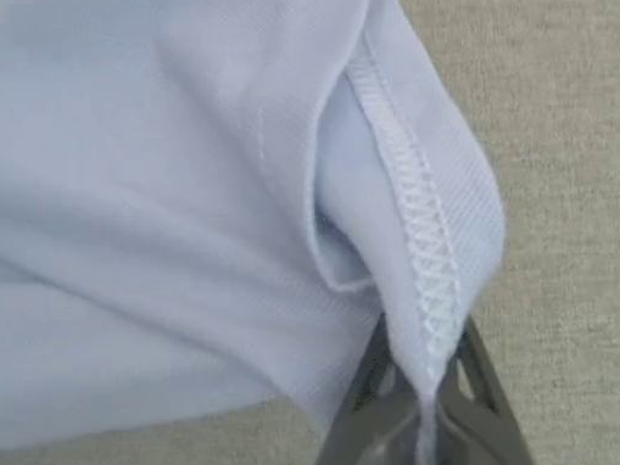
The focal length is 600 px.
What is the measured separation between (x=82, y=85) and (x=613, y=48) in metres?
0.15

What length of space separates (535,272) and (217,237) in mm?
91

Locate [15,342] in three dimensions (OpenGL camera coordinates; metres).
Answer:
(-0.076, -0.029, -0.167)

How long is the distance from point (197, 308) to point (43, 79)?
8.0 cm

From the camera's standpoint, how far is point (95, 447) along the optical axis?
0.17 metres

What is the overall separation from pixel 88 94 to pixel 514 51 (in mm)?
123

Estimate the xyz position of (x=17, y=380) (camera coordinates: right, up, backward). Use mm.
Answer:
(-75, -39, -165)

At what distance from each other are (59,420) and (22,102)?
3.39 inches

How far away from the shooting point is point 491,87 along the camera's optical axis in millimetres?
179

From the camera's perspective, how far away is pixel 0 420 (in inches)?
6.62

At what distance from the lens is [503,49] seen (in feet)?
0.59

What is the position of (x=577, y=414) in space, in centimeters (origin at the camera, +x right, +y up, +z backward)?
(7.7, -5.3, -16.1)

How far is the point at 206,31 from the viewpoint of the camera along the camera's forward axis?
0.15 metres

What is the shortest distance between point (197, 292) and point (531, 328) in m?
0.09

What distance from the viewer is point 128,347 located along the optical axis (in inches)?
6.32

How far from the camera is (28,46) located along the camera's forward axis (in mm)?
180

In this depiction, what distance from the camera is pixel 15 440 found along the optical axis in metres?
0.17

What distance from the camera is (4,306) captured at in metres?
0.17
